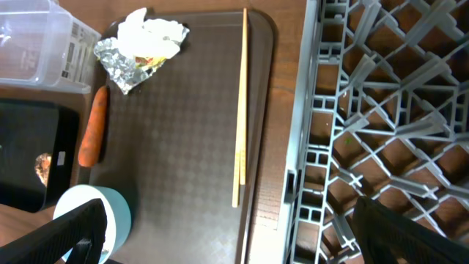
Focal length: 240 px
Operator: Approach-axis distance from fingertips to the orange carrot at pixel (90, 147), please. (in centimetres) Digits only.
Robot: 25.8
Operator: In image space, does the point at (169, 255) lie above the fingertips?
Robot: no
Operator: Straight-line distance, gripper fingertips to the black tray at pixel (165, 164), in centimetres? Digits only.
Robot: 28.6
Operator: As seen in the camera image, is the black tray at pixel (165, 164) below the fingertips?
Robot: no
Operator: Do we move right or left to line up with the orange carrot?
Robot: left
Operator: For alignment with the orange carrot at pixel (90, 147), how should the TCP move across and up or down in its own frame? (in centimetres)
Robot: 22.8 left, 11.0 down
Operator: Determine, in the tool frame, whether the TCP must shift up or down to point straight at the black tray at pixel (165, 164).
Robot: down
